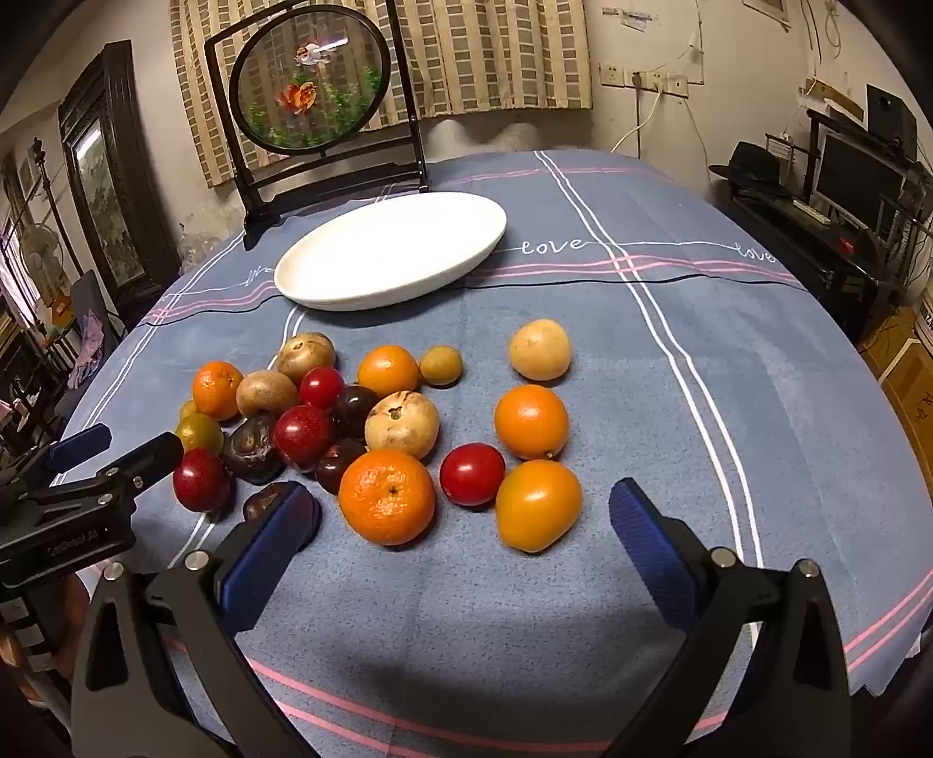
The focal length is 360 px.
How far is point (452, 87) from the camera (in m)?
0.821
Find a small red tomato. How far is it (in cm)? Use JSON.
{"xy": [471, 477], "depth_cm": 15.7}
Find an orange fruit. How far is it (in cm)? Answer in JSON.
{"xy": [532, 422], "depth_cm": 16.5}
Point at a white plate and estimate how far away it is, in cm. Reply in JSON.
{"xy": [400, 248], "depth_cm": 38.1}
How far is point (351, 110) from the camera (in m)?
0.459
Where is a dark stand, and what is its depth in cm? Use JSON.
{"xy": [263, 214], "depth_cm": 56.9}
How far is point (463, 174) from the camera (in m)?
0.580
